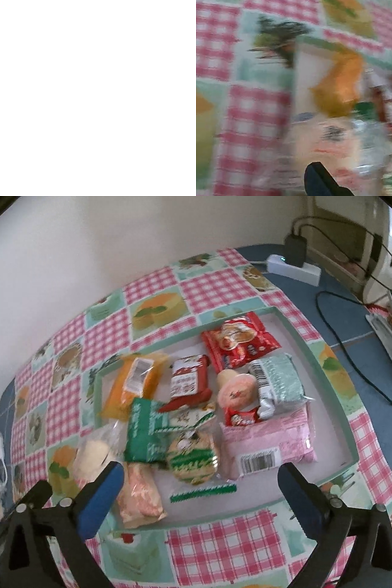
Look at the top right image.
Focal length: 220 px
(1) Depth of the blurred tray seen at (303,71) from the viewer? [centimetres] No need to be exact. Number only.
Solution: 27
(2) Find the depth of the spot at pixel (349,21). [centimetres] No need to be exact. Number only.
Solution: 36
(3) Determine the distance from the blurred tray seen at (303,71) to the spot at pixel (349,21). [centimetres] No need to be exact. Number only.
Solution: 16
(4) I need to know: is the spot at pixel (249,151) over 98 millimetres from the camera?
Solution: yes
